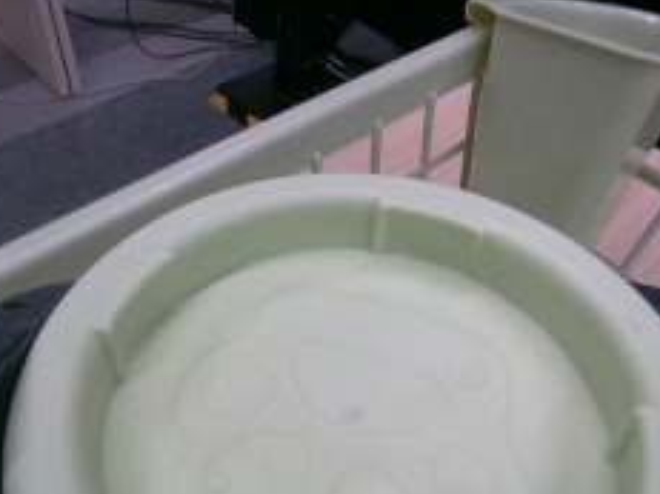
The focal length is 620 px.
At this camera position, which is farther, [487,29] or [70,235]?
[487,29]

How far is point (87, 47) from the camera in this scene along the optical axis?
5.574 feet

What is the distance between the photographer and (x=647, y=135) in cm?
23.8

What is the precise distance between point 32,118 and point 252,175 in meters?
1.466

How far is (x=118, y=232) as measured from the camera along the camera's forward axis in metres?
0.168

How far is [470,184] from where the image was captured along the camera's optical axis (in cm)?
27.1

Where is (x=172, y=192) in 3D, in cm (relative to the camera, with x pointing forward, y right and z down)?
(17.6, -4.5, -1.5)

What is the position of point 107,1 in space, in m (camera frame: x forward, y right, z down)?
(1.878, -0.684, -0.753)

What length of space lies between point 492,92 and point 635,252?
0.330ft

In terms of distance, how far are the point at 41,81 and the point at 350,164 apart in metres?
1.422

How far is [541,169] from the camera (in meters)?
0.244

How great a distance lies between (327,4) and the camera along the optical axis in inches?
47.60

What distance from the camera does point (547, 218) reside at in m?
0.251

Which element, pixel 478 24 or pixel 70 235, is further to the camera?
pixel 478 24

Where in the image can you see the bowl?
[370, 406]

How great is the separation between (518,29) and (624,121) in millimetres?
49

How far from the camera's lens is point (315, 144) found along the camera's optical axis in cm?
20.9
